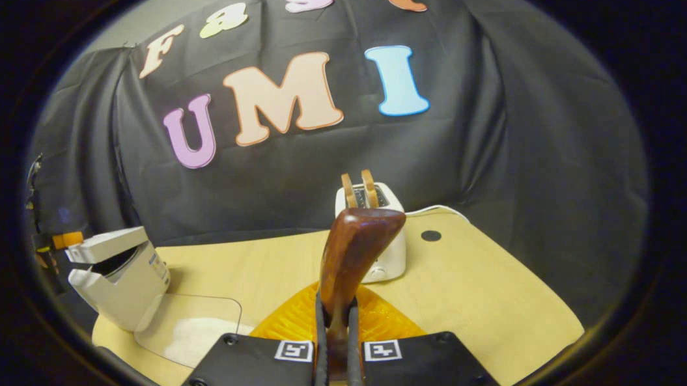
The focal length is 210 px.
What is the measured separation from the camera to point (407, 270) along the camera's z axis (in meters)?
0.420

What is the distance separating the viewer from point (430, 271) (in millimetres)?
403

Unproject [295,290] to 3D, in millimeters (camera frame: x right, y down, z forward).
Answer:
(-103, 239, 398)

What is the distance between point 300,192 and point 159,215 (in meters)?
0.639

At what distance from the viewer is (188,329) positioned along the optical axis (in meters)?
0.247

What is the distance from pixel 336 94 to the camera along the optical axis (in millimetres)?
616

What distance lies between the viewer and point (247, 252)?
55.8 centimetres

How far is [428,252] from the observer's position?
0.468m

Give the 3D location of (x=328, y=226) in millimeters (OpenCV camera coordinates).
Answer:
(-55, 142, 763)

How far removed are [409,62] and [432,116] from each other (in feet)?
0.789

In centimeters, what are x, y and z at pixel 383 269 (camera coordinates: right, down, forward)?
(8.1, 17.1, 38.1)

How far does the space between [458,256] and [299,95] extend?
2.321 ft

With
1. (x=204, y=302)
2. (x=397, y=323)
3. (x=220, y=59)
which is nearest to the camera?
(x=397, y=323)

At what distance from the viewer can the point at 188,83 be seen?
0.528 m

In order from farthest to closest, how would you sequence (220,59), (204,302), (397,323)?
(220,59), (204,302), (397,323)

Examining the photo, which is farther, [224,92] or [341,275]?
[224,92]

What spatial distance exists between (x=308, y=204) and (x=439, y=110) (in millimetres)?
595

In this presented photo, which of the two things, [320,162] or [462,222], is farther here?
[320,162]

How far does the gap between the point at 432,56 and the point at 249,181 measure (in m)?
0.854

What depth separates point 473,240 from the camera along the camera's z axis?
47.5 centimetres

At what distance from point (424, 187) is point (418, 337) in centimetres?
67.9

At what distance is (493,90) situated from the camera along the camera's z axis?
22.35 inches

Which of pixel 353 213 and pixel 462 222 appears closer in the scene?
pixel 353 213
